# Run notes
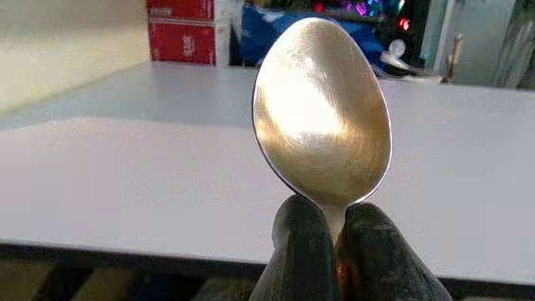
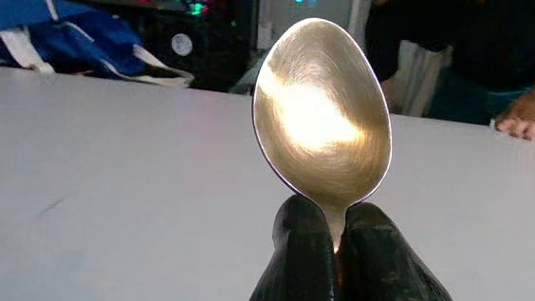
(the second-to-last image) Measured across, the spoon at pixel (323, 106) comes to 5.3 centimetres.
